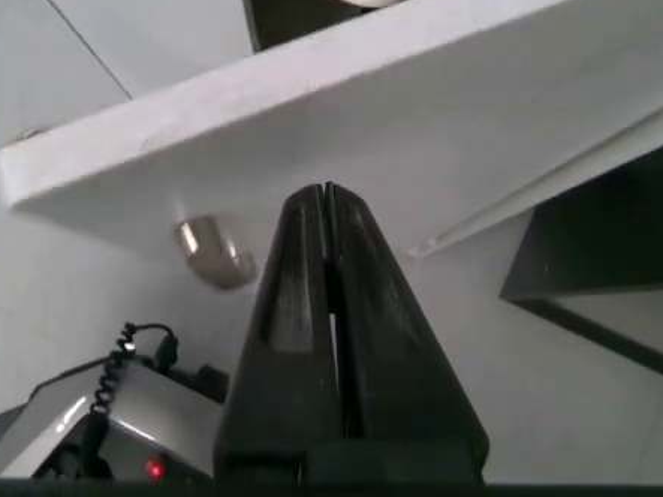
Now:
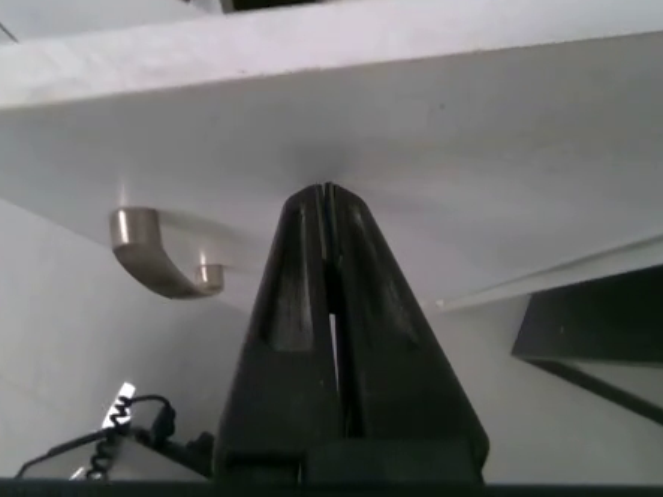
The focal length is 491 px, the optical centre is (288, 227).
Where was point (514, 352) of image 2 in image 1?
[502, 295]
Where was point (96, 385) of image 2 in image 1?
[101, 324]
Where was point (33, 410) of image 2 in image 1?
[42, 346]
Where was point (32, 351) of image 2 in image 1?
[39, 291]
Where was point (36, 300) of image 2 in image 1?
[43, 242]
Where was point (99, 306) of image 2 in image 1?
[104, 249]
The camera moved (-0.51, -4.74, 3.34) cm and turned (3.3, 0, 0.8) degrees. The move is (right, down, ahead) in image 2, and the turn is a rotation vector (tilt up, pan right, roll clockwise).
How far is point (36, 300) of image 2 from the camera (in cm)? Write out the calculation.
In image 1: (43, 242)
Lens distortion: small
Corrected for the turn = (43, 242) rotated by (-3.3, 0, -0.8) degrees = (43, 274)
Disparity in y = 274 - 300 = -26 px
Pixels from centre = 274 - 227 = 47 px
Depth = (focal length · move down - pixels from centre · move ahead) / disparity = (491 · (-4.74) - 47 · 3.34) / (-26) = (-2327.34 - 156.98) / (-26) = -2484.32 / (-26) = 95.6 cm
